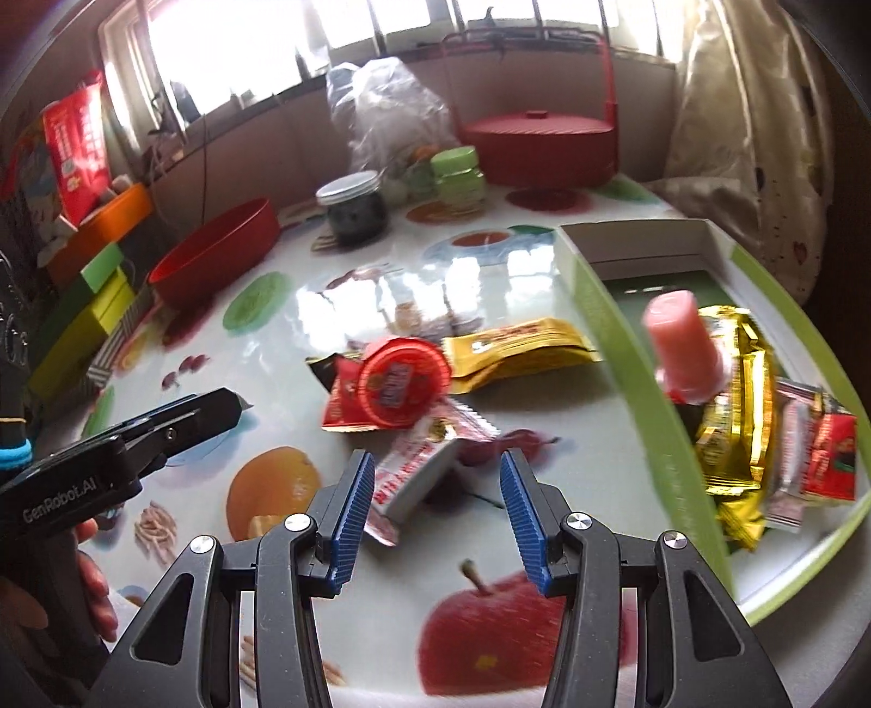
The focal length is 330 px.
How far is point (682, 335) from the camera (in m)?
0.114
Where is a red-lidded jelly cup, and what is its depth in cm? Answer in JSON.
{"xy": [400, 381], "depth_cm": 15.2}
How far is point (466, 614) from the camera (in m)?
0.106
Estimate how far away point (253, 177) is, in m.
0.485
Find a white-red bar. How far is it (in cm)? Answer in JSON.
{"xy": [419, 474], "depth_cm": 13.2}
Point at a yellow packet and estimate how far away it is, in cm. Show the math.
Position in the image: (516, 349)
Opposite edges: (514, 325), (524, 375)
Size in the image = sqrt((524 - 514)**2 + (375 - 325)**2) = 51 px
True size ~ 2.7 cm
Distance from the camera = focal length * true size / size in the image = 330 * 2.7 / 51 = 17.5 cm
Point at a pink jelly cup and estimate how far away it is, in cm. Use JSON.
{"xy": [684, 341], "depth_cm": 11.4}
